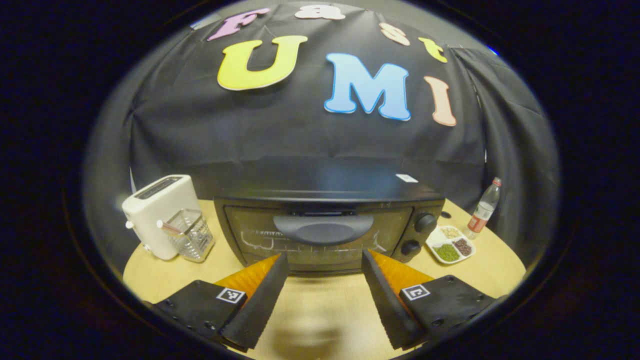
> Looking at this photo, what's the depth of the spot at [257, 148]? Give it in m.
0.493m
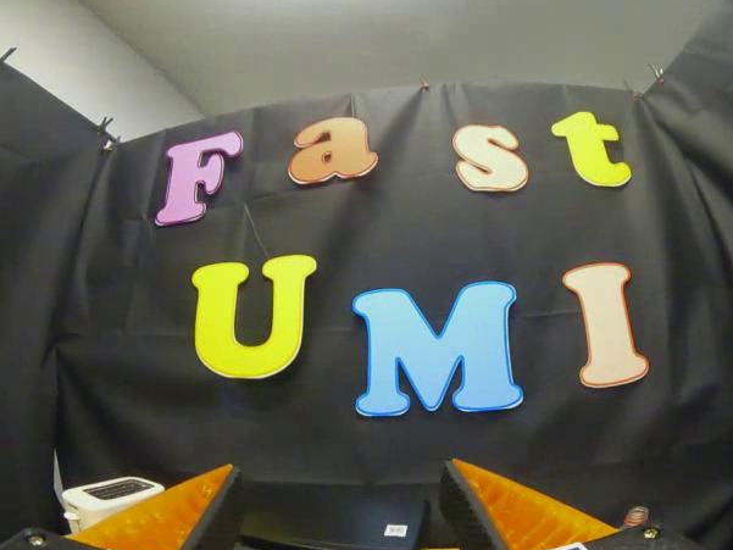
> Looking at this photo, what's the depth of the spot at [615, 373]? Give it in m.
0.660m
